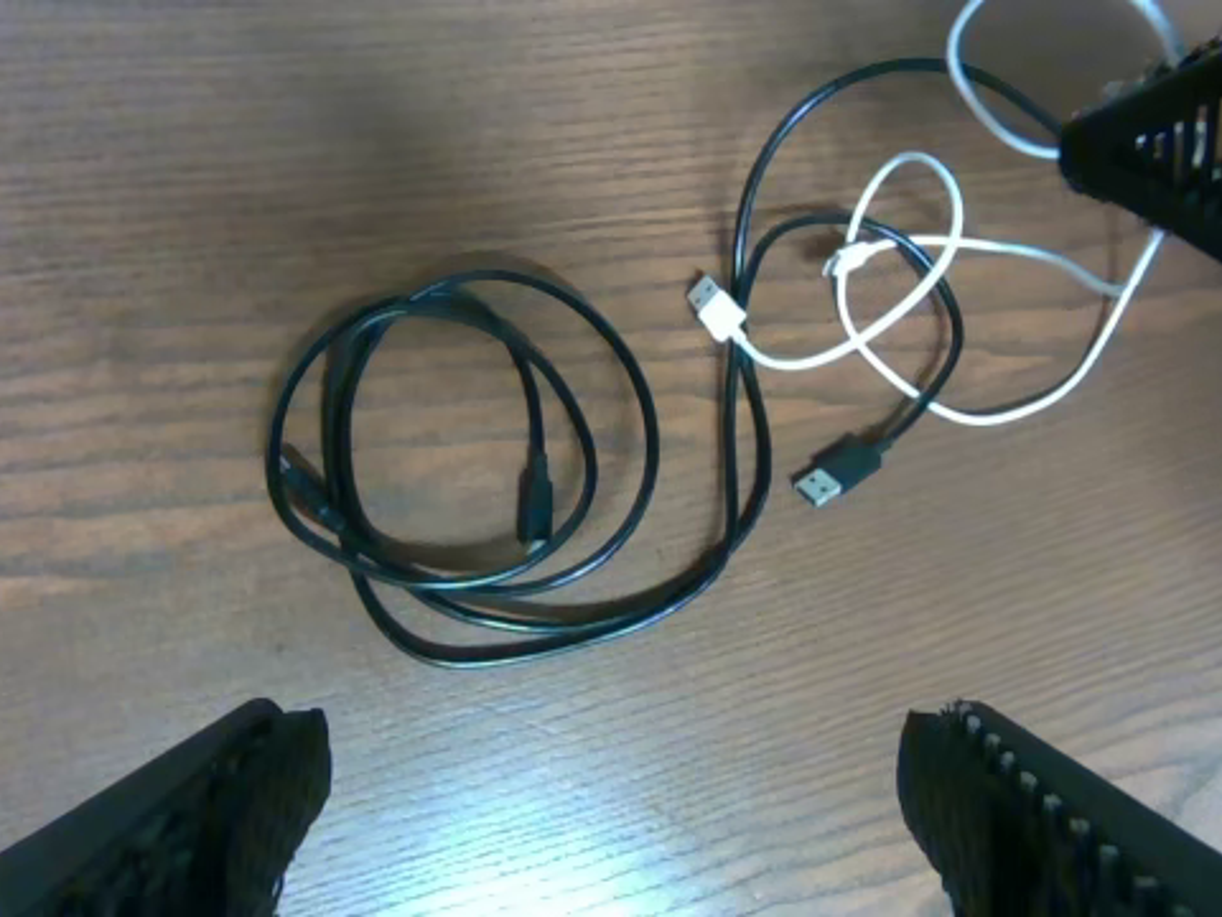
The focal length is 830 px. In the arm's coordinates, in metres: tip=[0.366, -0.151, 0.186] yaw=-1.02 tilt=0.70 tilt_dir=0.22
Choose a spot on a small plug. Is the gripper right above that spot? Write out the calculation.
Small plug: at (849, 462)
Spot straight below the gripper: (466, 668)
Error right in the picture ~ 0.141 m
Error up in the picture ~ 0.077 m
Picture right, in the arm's axes = (cos(yaw), sin(yaw)) = (cos(-1.02), sin(-1.02)) = (0.523, -0.852)
Picture up, in the arm's axes = (-sin(yaw), cos(yaw)) = (0.852, 0.523)
Move = error right * picture right + error up * picture up = 0.141 * (0.523, -0.852) + 0.077 * (0.852, 0.523) = (0.139, -0.080) m
Goal = tip + move = (0.366, -0.151) + (0.139, -0.080) = (0.505, -0.231) m
Distance to move = sqrt(0.139**2 + (-0.080)**2) = 0.160 m
Lined up (within 0.02 m)? 0.160 >= 0.02, so no
